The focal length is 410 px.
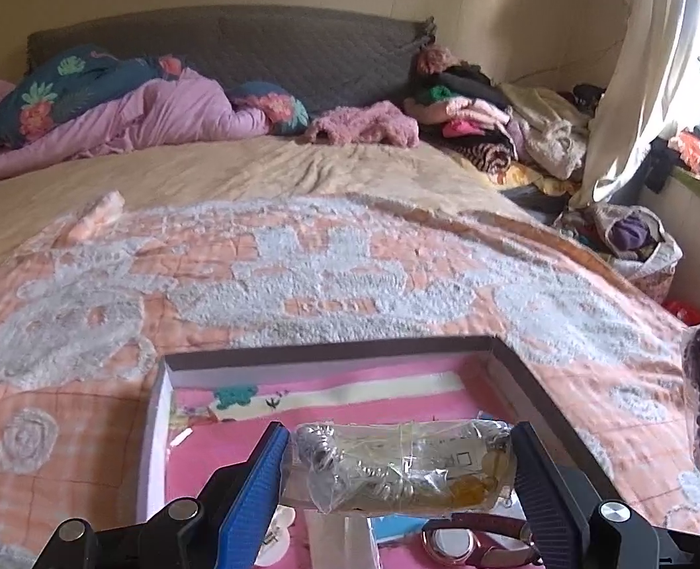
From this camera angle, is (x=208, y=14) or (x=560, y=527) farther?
(x=208, y=14)

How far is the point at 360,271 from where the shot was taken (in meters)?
0.543

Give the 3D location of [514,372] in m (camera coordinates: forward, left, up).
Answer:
(0.339, -0.147, -0.078)

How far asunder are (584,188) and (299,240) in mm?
1465

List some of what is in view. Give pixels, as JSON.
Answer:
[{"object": "clear jewelry bag", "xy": [401, 469]}]

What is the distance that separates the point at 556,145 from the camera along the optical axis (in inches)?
59.78

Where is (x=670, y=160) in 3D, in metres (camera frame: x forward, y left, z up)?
(1.420, -1.470, 0.646)

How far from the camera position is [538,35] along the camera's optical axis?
196.7 centimetres

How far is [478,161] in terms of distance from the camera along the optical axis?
1.555 m

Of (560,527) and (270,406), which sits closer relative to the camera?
(560,527)

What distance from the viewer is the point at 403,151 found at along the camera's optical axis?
134.7 centimetres

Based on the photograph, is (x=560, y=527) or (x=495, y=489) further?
(x=495, y=489)

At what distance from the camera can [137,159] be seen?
109.0 centimetres

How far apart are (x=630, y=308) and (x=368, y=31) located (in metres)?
1.841

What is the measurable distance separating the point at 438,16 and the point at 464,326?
7.059 feet

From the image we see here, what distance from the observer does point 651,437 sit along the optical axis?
29.5cm

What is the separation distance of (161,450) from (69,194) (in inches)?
33.90

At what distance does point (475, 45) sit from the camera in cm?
200.3
